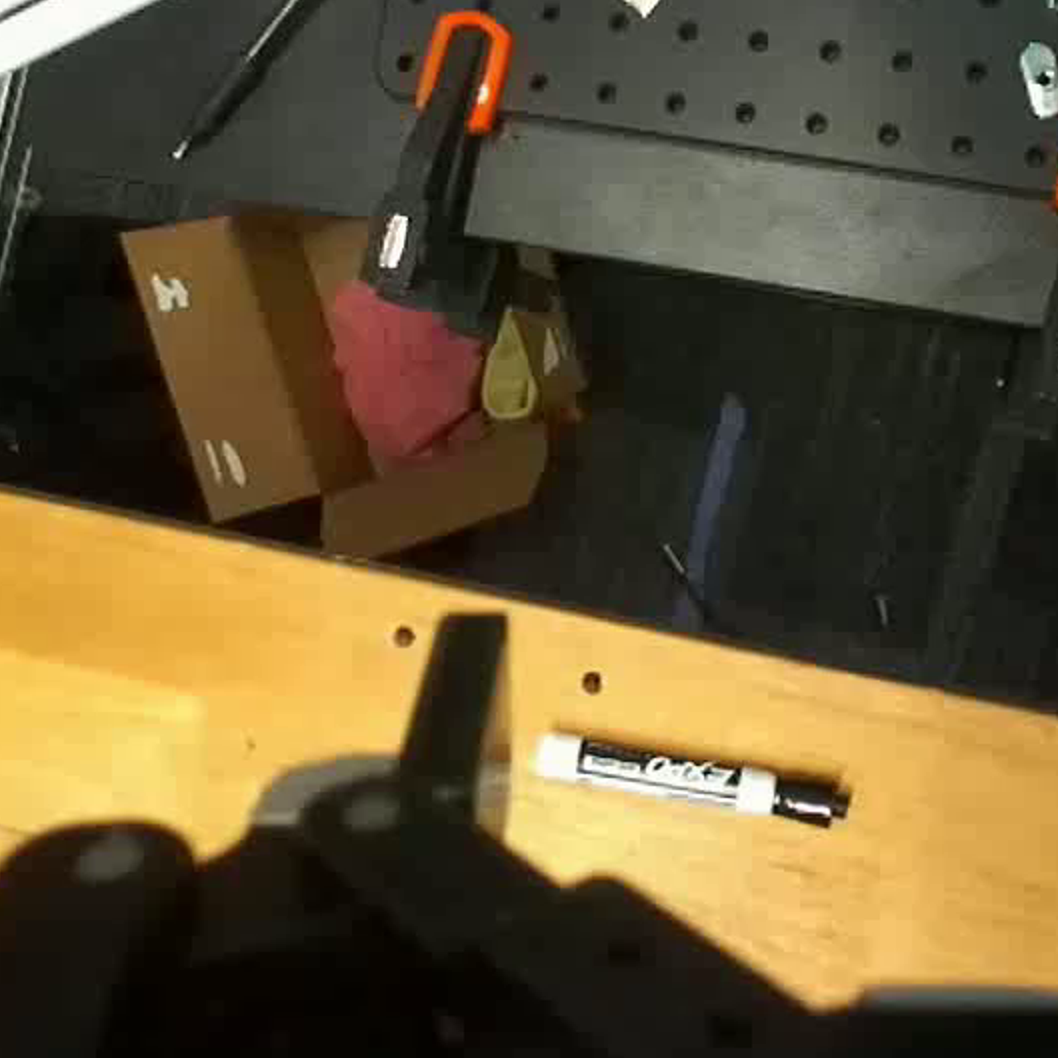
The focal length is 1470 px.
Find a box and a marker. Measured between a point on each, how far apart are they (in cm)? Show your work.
Box: pixel (237, 273), depth ~ 145.7 cm
Marker: pixel (585, 763), depth ~ 57.8 cm
Offset in the image plane ~ 48.3 cm
Depth offset = 145.7 - 57.8 = 87.9 cm
Straight-line distance = sqrt(offset in the image plane**2 + depth offset**2) = sqrt(48.3**2 + 87.9**2) = 100.3 cm
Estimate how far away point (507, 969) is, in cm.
8.9
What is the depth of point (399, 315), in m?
1.566
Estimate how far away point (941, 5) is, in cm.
52.8
